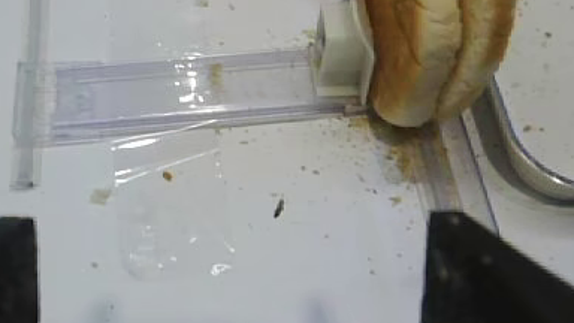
Moving straight along its axis, the tool tip reaches the level of the bun halves at x=438, y=3 after 0.139 metres.
The in-plane displacement between the gripper axis and the bun halves at x=438, y=3 amounts to 0.072 metres to the right and 0.008 metres up.
